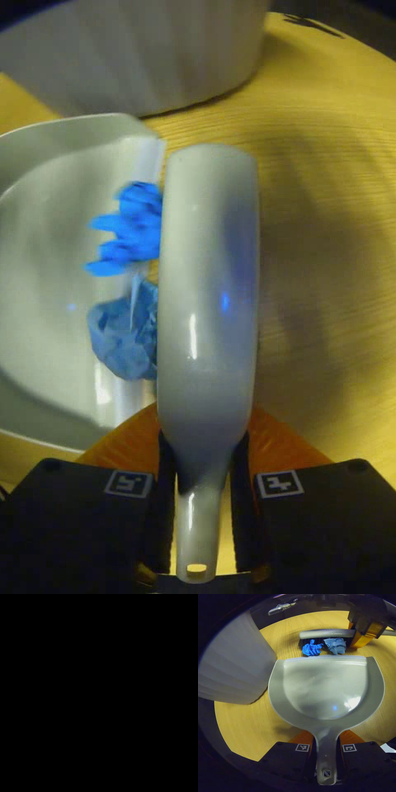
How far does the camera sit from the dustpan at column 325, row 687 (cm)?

14cm

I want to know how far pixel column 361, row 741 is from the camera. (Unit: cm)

6cm

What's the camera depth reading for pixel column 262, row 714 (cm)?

18cm

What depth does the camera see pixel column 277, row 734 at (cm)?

16cm

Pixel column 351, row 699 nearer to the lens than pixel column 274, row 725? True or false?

True

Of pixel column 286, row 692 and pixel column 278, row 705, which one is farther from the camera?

Pixel column 286, row 692

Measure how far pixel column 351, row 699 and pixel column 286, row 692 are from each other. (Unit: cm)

12cm

